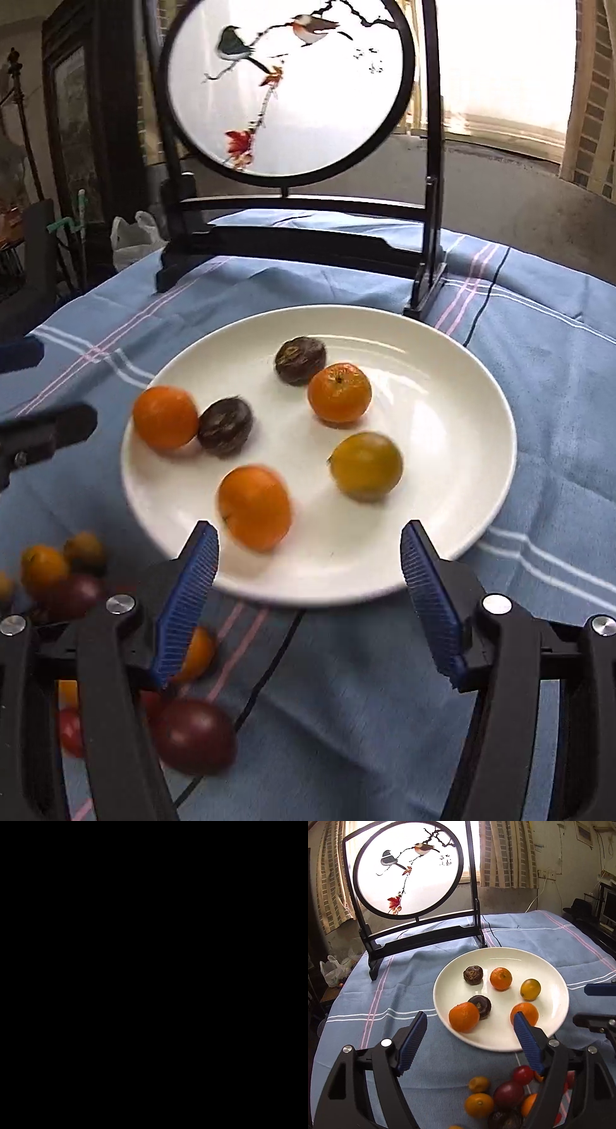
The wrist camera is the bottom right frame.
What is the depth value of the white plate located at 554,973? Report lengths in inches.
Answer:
10 in
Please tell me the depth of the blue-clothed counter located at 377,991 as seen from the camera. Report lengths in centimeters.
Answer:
33 cm
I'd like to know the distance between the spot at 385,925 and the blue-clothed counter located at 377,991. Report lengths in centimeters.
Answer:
92 cm
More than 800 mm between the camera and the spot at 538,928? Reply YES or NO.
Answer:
NO
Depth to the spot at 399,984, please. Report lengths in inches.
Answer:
13 in
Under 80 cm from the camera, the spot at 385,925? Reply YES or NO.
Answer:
NO
